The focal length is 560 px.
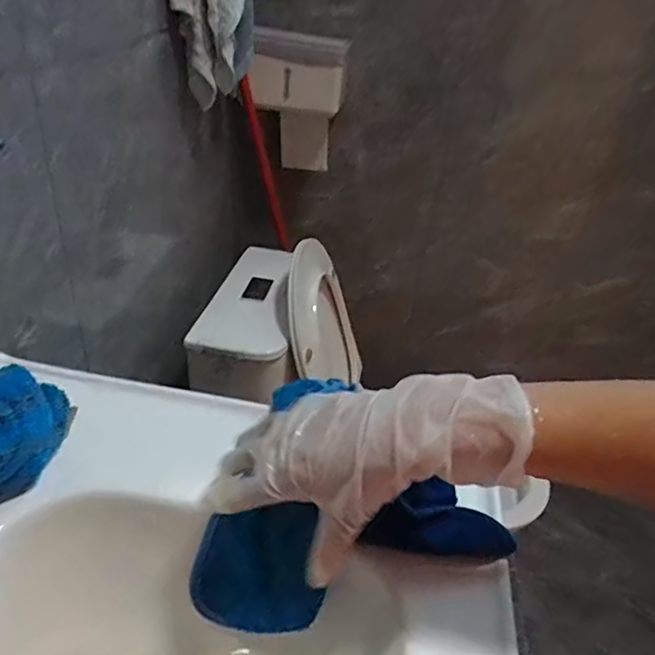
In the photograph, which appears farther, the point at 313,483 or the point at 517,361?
the point at 517,361

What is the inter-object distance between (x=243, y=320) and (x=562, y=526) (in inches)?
26.29

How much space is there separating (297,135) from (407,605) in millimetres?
1065

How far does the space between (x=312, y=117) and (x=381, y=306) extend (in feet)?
2.326

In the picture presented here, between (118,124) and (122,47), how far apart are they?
93mm

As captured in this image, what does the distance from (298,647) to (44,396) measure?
28.1 cm

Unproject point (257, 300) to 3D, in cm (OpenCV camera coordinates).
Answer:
(-12.7, -5.0, 102.5)

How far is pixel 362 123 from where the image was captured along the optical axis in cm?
122.9

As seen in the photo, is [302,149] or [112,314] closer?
[112,314]

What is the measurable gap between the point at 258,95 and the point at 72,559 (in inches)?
38.43

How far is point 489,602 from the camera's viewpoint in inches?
15.40

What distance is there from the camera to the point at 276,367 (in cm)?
92.9

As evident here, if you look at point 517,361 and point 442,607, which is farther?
point 517,361

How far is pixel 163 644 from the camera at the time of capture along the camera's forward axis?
44.6 centimetres

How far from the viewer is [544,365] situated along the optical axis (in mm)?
1716

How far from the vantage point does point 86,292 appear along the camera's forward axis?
28.31 inches

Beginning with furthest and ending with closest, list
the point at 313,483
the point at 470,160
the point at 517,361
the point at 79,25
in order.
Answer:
1. the point at 517,361
2. the point at 470,160
3. the point at 79,25
4. the point at 313,483

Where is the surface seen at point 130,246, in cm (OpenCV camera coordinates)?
(-29.4, -12.2, 84.1)

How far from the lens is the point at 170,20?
0.821 meters

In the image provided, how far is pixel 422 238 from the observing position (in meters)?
1.490

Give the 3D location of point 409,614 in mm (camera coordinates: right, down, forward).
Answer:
(57, 199, 389)

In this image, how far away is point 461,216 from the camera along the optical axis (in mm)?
1464

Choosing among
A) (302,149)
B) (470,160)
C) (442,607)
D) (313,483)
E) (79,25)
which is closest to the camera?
(313,483)
